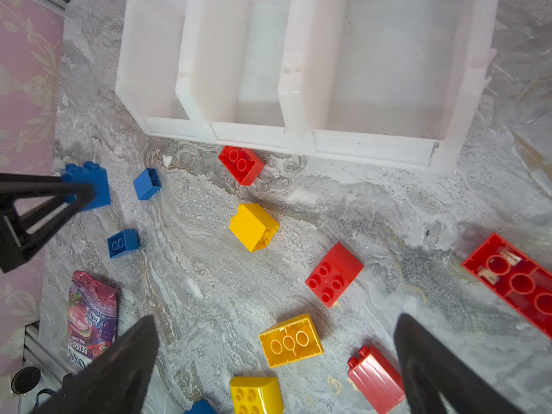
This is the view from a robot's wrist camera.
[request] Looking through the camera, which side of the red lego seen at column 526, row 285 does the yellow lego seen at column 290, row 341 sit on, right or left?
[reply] left
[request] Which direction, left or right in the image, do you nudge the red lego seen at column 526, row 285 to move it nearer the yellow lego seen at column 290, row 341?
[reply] left
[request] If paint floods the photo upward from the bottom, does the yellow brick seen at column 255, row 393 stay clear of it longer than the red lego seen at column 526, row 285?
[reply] no
